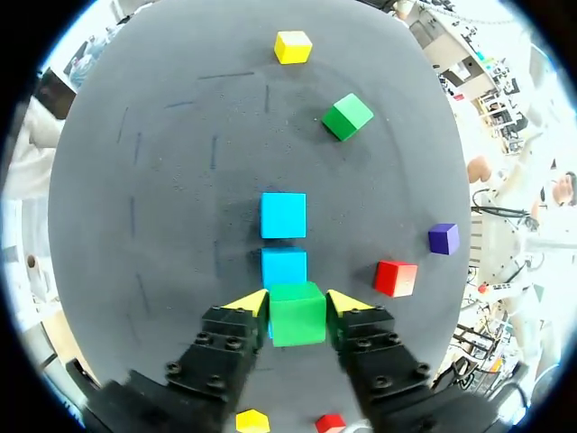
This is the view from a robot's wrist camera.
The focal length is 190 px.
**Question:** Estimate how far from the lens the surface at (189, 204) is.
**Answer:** 138 millimetres

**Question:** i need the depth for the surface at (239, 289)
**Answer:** 146 millimetres

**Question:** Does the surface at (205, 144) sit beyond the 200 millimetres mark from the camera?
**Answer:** No

